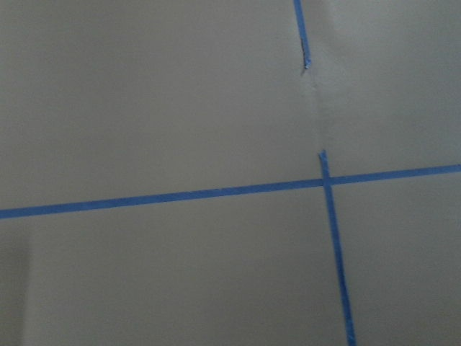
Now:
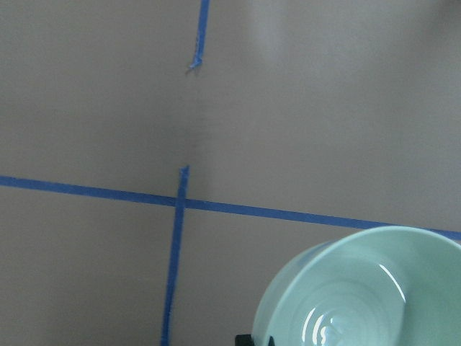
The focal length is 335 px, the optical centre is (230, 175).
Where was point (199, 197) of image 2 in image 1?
[340, 174]
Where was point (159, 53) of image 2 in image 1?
[275, 61]
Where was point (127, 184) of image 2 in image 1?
[280, 175]
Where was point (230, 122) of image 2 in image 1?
[346, 108]
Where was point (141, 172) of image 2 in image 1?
[289, 163]
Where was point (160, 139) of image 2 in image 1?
[296, 132]
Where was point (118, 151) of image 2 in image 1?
[266, 149]
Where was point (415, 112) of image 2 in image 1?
out of view
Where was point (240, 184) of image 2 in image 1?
[369, 157]
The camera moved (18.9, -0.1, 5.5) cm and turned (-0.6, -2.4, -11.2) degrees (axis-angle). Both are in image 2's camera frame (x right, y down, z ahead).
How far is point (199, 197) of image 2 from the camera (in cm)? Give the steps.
Same point in image 1: (340, 174)
Lens distortion: small
Corrected for the turn = (340, 174) rotated by (0.6, 2.4, 11.2) degrees = (354, 194)
Parallax in x = 354 − 199 = 155 px
Pixels from centre = 354 − 230 = 124 px
Depth = (focal length × move right − pixels from centre × move ahead) ÷ parallax = (335 × 18.9 − 124 × 5.5) ÷ 155 = (6331.5 − 682) ÷ 155 = 5649.5 ÷ 155 = 36.4 cm
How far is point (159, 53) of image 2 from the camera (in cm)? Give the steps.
Same point in image 1: (275, 61)
Lens distortion: small
Corrected for the turn = (275, 61) rotated by (0.6, 2.4, 11.2) degrees = (311, 69)
Parallax in x = 311 − 159 = 152 px
Pixels from centre = 311 − 230 = 81 px
Depth = (focal length × move right − pixels from centre × move ahead) ÷ parallax = (335 × 18.9 − 81 × 5.5) ÷ 152 = (6331.5 − 445.5) ÷ 152 = 5886 ÷ 152 = 38.7 cm
